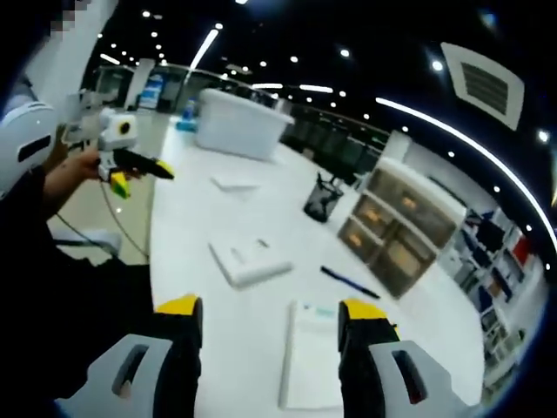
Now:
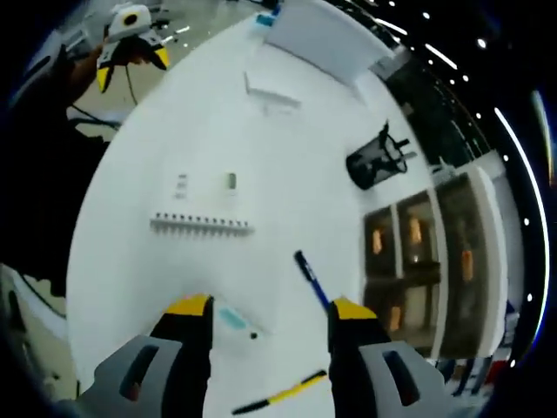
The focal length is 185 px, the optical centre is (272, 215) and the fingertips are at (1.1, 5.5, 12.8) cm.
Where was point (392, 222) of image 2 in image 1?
[356, 223]
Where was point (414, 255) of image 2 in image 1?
[380, 227]
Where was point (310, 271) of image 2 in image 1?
[335, 273]
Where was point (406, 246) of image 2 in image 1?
[373, 227]
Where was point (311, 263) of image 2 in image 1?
[332, 270]
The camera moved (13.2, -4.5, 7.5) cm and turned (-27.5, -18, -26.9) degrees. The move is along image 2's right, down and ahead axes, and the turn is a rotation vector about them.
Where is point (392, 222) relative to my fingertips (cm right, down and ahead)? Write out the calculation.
Match in image 1: (356, 223)
Lens distortion: too large to triangulate
Estimated depth ≈ 23.1 cm
Right of the camera ≈ 17.5 cm
Down from the camera ≈ 1.0 cm
From the fingertips = (right, down, depth) − fingertips = (17.5, 1.0, 23.1) − (1.1, 5.5, 12.8) = (16.4, -4.5, 10.3) cm
Between the fingers? no
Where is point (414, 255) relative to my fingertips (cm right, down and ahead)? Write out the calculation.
Match in image 1: (380, 227)
Lens distortion: too large to triangulate
Estimated depth ≈ 18.4 cm
Right of the camera ≈ 18.4 cm
Down from the camera ≈ 5.2 cm
From the fingertips = (right, down, depth) − fingertips = (18.4, 5.2, 18.4) − (1.1, 5.5, 12.8) = (17.3, -0.3, 5.6) cm
Between the fingers? no
